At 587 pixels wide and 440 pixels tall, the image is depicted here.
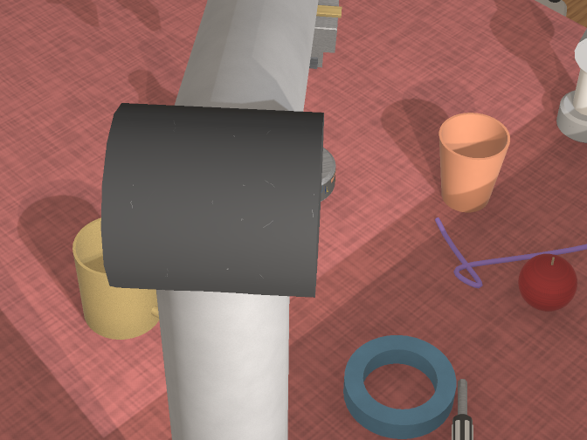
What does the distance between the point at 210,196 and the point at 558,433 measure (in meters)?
0.745

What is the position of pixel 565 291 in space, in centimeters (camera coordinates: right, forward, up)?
(29.1, 130.1, -7.6)

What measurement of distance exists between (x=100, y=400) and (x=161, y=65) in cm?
54.8

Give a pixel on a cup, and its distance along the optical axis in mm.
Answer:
[468,174], 1389 mm

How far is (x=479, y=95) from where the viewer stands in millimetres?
1597

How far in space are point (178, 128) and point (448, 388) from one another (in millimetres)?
701

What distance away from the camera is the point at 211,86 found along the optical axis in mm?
662

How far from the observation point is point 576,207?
1.453 metres

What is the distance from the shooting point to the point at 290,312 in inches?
52.47

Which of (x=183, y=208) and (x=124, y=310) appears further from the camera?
(x=124, y=310)

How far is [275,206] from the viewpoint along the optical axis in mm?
585

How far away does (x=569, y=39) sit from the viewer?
1.684 meters

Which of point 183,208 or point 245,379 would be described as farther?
point 245,379

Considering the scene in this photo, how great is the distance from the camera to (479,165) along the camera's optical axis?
54.14 inches

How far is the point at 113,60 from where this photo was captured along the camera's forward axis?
64.54 inches

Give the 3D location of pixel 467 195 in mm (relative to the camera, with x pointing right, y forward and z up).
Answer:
(203, 1418, 29)

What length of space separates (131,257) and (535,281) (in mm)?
783
